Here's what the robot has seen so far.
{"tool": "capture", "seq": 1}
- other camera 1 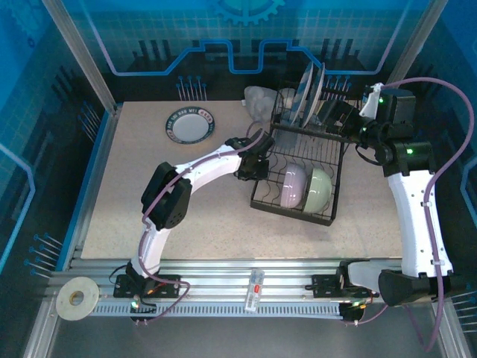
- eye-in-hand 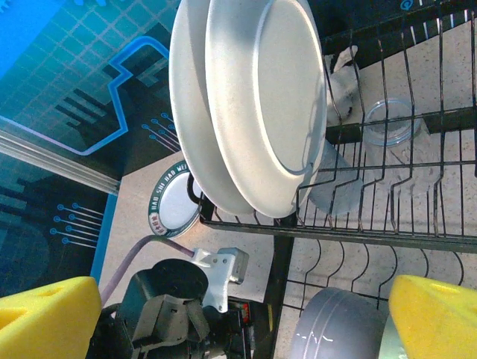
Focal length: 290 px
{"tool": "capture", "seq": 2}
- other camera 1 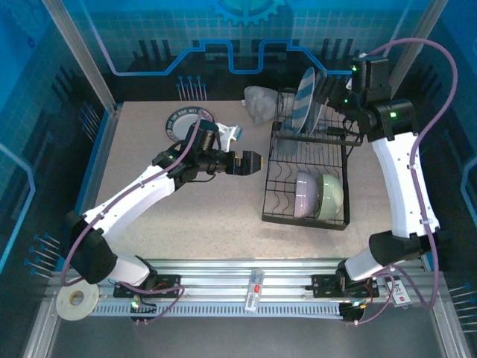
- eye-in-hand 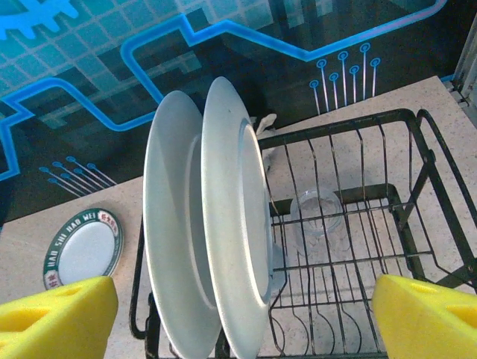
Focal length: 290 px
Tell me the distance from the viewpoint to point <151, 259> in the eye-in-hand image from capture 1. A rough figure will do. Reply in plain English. The camera is 720 millimeters from point <151, 259> in the eye-in-hand image from capture 1.
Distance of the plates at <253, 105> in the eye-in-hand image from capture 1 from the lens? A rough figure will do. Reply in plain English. The camera is 193 millimeters from the plates at <253, 105> in the eye-in-hand image from capture 1.
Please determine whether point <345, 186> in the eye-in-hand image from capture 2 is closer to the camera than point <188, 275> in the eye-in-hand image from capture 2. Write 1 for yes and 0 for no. 0
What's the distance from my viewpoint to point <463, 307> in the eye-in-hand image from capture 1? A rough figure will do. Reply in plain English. About 68 millimeters.
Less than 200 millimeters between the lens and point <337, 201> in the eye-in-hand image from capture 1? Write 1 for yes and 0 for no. 0
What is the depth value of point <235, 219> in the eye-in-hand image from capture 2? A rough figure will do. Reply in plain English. That's 150 millimeters.
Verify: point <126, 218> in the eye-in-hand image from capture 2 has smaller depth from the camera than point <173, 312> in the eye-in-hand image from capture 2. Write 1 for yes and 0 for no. 0
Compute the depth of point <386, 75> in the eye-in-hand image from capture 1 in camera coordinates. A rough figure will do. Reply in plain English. Point <386, 75> in the eye-in-hand image from capture 1 sits about 524 millimeters away.
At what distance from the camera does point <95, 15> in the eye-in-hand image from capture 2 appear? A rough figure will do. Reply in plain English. Approximately 389 millimeters.
